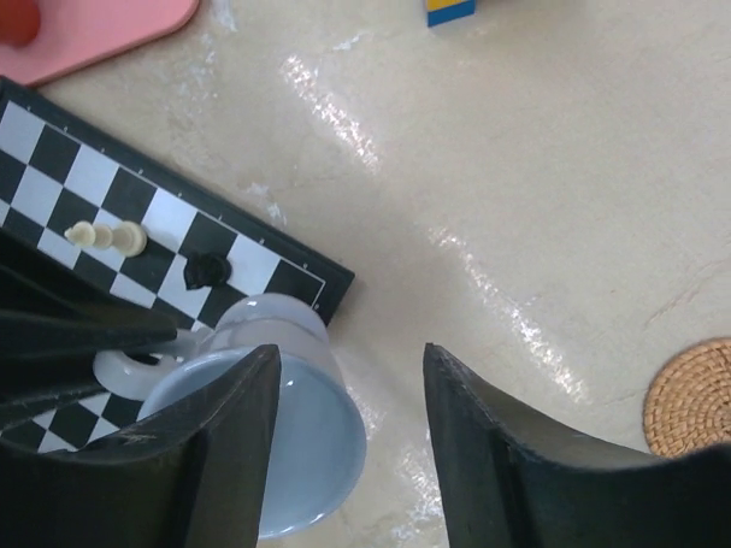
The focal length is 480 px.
Operator: Please say distance from gripper finger tip until the cup at (x=23, y=18). [m] No need to be exact.
Robot: Around 0.39 metres
Operator: Along the gripper's forward direction, how far do the fingertips have left to the topmost woven coaster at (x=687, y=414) in m? No need to be exact.
Robot: Around 0.06 metres
Operator: my fingertips and the pink tray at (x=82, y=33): how far apart in m? No need to be exact.
Robot: Around 0.37 metres
